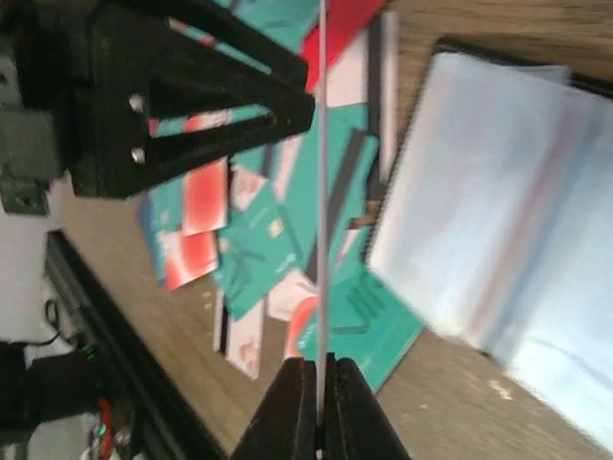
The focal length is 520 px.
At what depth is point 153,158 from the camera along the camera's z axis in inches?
7.31

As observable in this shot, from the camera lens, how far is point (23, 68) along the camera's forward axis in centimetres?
13.8

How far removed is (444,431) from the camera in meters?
0.215

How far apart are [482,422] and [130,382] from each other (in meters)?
0.369

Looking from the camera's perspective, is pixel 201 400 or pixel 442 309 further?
pixel 201 400

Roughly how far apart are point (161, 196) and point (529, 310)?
314mm

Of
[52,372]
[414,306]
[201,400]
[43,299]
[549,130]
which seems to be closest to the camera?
[549,130]

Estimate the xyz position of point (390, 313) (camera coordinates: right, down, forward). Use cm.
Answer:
(3.7, 3.7, 23.4)

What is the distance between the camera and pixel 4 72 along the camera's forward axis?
13.6 centimetres

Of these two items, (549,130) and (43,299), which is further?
(43,299)

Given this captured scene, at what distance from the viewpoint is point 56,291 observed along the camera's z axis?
28.11 inches

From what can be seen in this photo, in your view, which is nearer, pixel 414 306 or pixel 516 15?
pixel 516 15

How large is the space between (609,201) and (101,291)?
0.522 meters

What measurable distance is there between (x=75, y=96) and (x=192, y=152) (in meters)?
0.044

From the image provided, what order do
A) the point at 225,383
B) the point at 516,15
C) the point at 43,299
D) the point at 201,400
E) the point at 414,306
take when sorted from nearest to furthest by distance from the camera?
the point at 516,15 → the point at 414,306 → the point at 225,383 → the point at 201,400 → the point at 43,299

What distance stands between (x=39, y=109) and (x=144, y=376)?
36.9 centimetres

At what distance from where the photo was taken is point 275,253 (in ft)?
0.986

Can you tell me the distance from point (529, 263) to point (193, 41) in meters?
0.131

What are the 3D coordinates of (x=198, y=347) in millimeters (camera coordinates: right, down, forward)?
(-79, 86, 385)

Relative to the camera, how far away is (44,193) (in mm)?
168

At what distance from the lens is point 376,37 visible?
0.773ft

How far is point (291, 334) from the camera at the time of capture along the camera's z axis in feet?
0.960

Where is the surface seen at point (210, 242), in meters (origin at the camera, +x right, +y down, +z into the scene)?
(-0.065, 0.008, 0.354)
